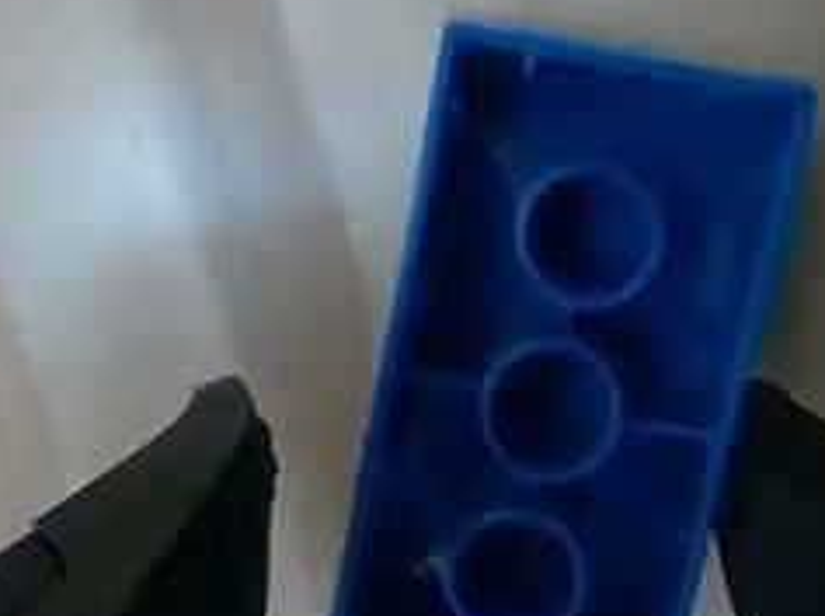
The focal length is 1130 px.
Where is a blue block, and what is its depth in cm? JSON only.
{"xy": [607, 161], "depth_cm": 9.5}
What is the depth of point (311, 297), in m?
0.122
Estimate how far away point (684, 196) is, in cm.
9.6
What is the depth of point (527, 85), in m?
0.098
